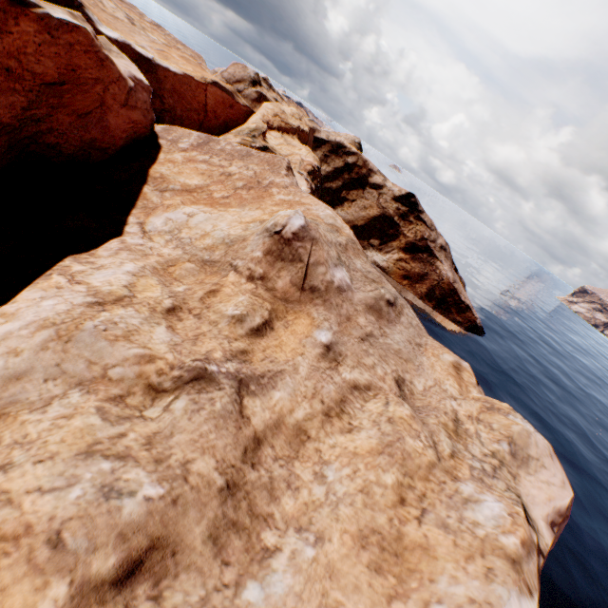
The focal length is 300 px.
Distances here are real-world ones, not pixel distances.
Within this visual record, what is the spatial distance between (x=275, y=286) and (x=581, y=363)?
80047 millimetres

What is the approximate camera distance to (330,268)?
12.8 m

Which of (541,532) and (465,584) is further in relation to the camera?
(541,532)

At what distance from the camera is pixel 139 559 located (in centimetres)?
518

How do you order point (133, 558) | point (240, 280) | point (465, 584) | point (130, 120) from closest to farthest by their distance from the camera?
point (133, 558) < point (465, 584) < point (240, 280) < point (130, 120)

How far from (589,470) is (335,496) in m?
35.9

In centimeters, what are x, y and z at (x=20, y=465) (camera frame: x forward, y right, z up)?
(569, -531, -301)

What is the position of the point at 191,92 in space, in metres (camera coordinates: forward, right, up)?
(27.14, -10.05, 18.87)

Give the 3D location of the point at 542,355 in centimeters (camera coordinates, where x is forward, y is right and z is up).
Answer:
(5212, 4097, -888)

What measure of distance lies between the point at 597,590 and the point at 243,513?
25.2 m

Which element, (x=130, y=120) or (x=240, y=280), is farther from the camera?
(x=130, y=120)

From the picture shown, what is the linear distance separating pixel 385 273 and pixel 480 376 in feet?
55.2

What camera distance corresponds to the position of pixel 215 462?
7035 millimetres

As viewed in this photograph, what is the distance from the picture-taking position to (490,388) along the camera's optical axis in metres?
31.6

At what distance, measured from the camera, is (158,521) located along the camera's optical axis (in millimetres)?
5621

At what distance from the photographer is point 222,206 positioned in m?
16.5

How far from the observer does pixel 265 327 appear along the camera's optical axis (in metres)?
11.1

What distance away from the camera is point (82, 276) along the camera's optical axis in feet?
33.6

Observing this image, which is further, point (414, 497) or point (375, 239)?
point (375, 239)

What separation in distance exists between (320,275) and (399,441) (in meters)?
6.69

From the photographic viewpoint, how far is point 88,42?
41.8 feet

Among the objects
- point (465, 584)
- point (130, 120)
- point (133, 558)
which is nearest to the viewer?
point (133, 558)

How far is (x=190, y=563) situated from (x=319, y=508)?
303 centimetres
